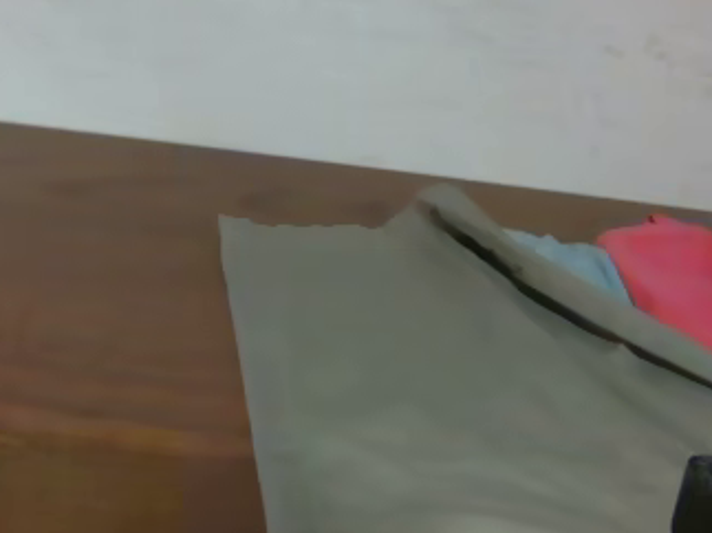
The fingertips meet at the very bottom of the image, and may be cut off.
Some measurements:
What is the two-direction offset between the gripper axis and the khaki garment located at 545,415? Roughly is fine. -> Right by 11 cm, down by 15 cm.
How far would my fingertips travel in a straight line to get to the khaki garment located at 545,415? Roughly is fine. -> Approximately 28 cm.
